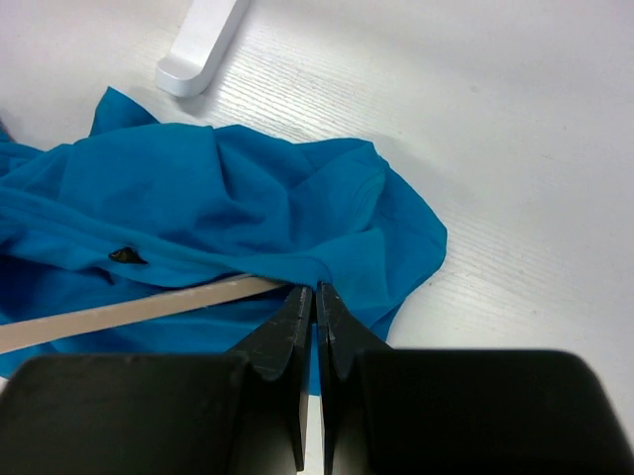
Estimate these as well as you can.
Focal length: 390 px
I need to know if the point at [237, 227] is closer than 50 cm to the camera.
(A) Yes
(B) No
A
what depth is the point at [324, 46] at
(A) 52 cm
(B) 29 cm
B
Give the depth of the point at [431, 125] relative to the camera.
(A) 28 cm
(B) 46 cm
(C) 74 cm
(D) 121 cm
A
